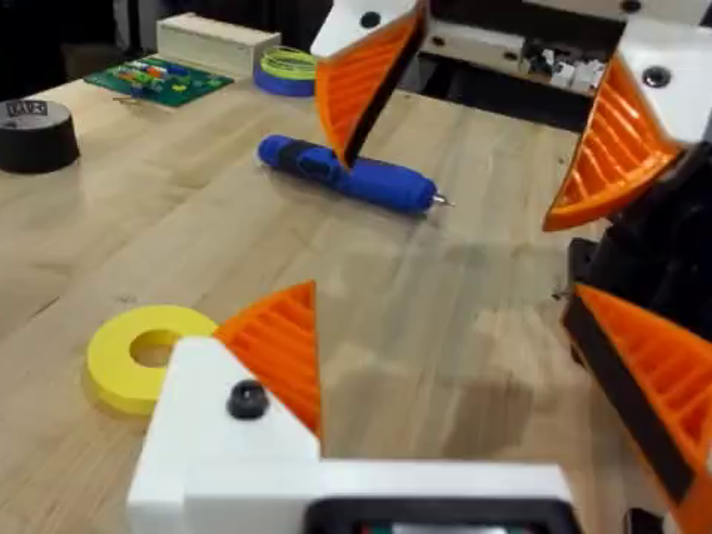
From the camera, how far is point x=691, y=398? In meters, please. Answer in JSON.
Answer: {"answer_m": 0.163}
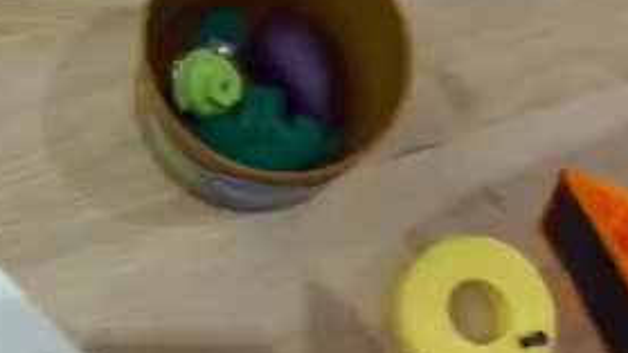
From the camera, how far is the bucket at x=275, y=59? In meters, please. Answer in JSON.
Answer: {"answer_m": 0.503}
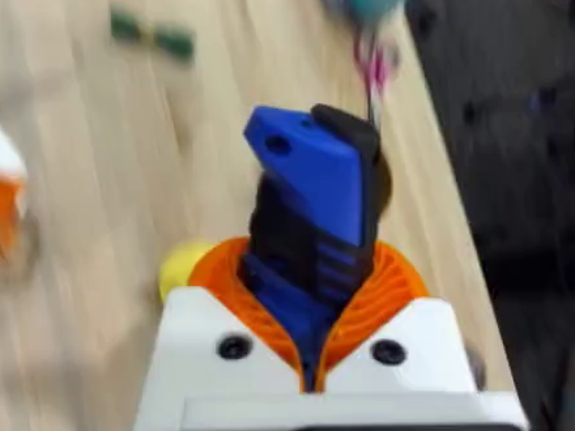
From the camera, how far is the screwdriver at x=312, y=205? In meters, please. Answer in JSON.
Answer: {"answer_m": 0.153}
